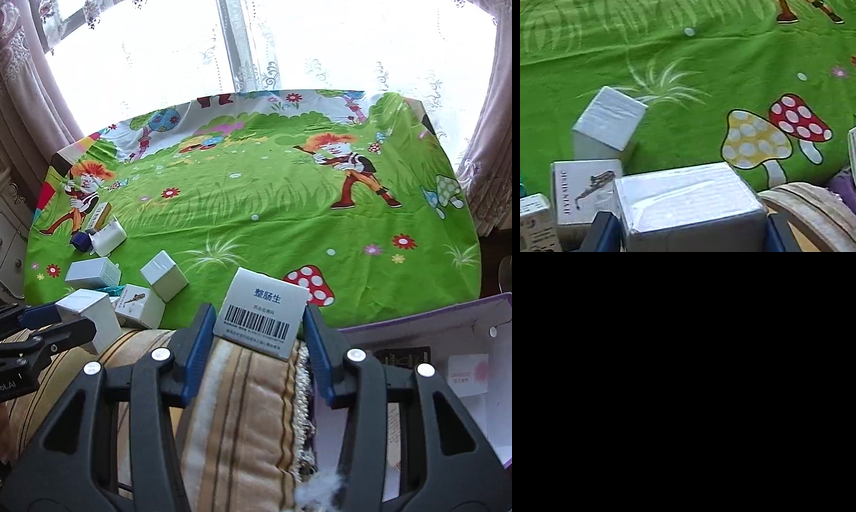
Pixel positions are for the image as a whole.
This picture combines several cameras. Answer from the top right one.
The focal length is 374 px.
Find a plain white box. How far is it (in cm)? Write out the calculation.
Pixel: (689, 238)
Edge pixels: (625, 250), (765, 223)
Apparent size = √((765 − 625)² + (250 − 223)²) = 143 px
Real size ≈ 4.4 cm
Depth = focal length × real size ÷ apparent size = 374 × 4.4 ÷ 143 = 11.5 cm
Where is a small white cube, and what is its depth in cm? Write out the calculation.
Pixel: (609, 129)
Edge pixels: (579, 116), (630, 142)
Apparent size = √((630 − 579)² + (142 − 116)²) = 57 px
Real size ≈ 3.6 cm
Depth = focal length × real size ÷ apparent size = 374 × 3.6 ÷ 57 = 23.6 cm
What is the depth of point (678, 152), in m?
0.279
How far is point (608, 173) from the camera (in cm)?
21.1
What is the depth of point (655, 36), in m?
0.341
